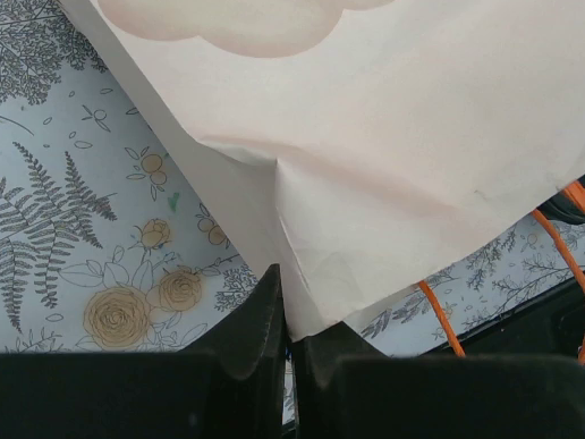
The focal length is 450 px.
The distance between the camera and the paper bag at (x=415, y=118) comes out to 110 mm.
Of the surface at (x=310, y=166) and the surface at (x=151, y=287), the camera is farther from the surface at (x=151, y=287).
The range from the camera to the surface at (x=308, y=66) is 113 mm.
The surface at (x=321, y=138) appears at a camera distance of 106 mm.
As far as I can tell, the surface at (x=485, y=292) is 345 mm from the camera.
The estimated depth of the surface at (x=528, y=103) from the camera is 110 mm.
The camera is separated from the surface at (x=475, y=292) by 342 mm.
